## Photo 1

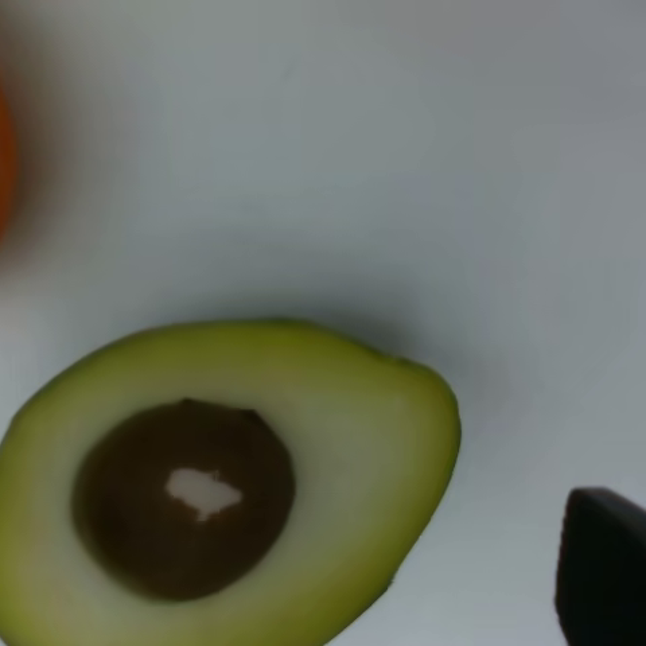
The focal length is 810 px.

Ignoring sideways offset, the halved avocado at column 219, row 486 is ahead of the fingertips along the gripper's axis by 0.8 inches.
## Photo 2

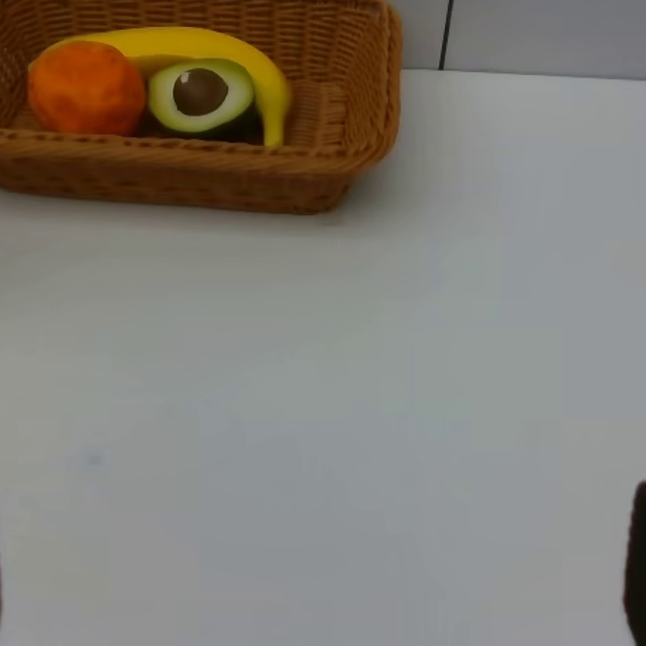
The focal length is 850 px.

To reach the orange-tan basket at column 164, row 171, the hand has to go left.
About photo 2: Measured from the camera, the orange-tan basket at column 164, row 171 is 20.6 inches away.
